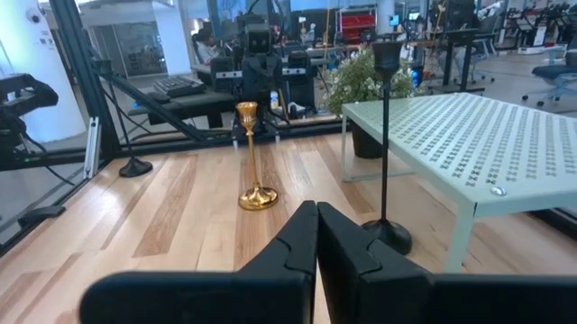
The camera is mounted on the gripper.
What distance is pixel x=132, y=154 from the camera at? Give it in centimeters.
66.6 cm
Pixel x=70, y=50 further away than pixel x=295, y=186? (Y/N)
Y
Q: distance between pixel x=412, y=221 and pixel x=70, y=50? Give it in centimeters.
74.9 cm
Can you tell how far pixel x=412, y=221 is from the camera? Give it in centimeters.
40.2 cm
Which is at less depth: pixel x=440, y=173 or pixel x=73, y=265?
pixel x=440, y=173
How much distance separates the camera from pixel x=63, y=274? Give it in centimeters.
35.7 cm
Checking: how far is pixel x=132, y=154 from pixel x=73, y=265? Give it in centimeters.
34.1 cm
